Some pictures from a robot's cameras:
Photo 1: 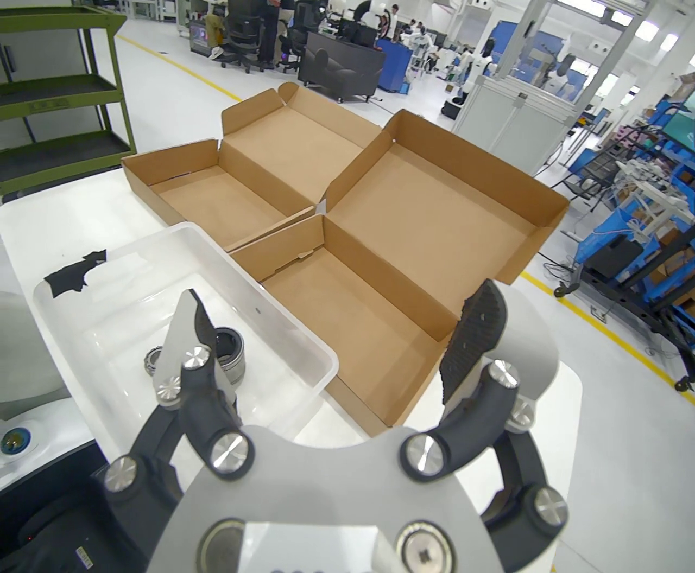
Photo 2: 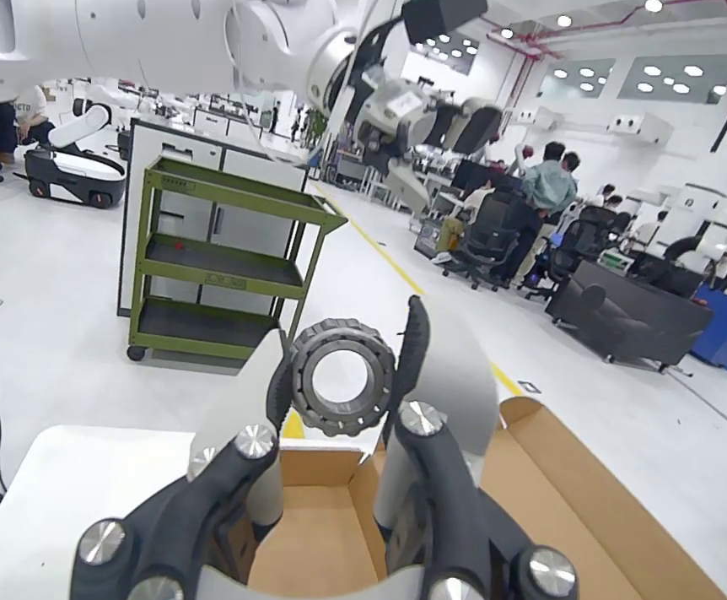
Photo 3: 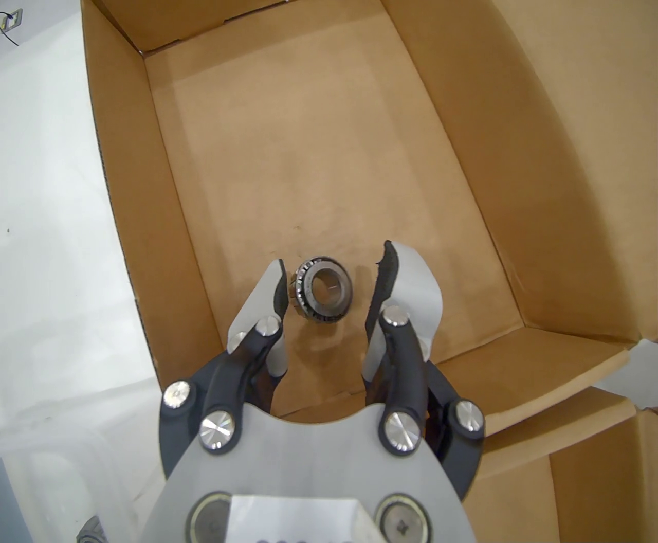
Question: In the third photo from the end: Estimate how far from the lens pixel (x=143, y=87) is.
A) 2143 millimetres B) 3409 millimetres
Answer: A

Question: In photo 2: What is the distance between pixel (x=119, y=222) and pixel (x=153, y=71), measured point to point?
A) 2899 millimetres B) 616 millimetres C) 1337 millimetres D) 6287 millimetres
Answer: A

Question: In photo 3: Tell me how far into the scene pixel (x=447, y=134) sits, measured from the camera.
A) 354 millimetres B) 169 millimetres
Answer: B

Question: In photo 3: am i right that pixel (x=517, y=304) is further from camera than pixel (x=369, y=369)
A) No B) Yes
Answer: B

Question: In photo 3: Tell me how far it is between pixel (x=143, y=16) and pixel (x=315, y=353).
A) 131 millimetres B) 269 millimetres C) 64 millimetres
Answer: B

